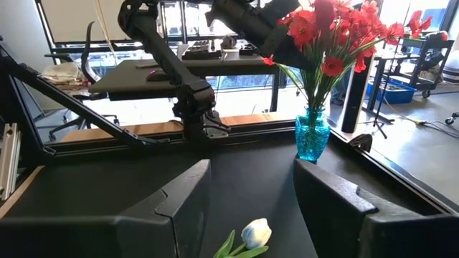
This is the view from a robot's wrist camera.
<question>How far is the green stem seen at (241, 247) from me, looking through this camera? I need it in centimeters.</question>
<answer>33.4 centimetres</answer>
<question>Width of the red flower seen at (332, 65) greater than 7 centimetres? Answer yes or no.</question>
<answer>no</answer>
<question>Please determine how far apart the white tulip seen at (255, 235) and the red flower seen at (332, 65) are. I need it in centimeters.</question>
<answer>29.9 centimetres</answer>
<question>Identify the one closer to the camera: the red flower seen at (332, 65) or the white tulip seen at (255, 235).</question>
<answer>the white tulip</answer>
